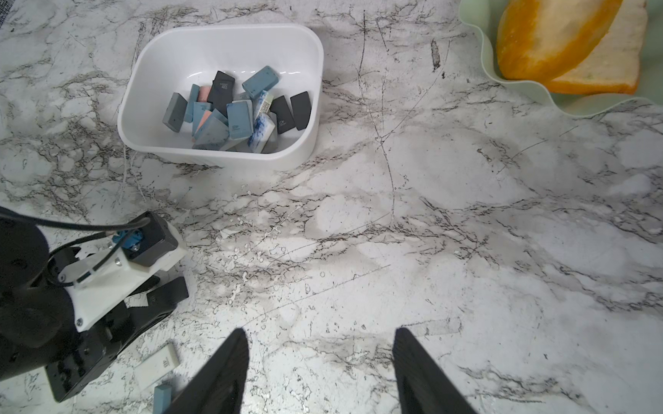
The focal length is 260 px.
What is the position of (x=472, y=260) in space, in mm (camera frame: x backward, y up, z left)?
(-280, -52, -149)

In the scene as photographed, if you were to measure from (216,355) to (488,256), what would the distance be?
28.3 cm

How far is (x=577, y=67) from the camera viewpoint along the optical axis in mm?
270

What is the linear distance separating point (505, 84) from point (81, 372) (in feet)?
1.48

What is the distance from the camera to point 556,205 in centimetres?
28.3

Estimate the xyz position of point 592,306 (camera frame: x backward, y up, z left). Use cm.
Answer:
(-25.8, -8.9, -25.0)

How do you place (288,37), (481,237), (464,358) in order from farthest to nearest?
(288,37), (481,237), (464,358)

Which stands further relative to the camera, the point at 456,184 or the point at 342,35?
the point at 342,35

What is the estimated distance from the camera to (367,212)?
30.5 centimetres

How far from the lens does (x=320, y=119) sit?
34.2cm

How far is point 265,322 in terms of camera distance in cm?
28.9

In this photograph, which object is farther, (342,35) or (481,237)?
(342,35)

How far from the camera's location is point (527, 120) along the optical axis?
0.31 metres

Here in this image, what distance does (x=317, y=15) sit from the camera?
0.39m

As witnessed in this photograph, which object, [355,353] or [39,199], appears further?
[39,199]

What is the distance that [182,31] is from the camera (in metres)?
0.32

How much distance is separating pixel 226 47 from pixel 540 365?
487 mm

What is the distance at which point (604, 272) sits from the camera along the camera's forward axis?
26.4 centimetres

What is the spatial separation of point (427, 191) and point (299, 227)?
156 mm

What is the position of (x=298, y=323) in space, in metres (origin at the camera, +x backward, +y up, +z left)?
(-0.285, -0.119, 0.037)

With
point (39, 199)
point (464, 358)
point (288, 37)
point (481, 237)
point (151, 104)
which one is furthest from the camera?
point (39, 199)

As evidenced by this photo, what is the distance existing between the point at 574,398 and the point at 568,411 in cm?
1.2

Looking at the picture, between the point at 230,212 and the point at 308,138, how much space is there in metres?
0.14
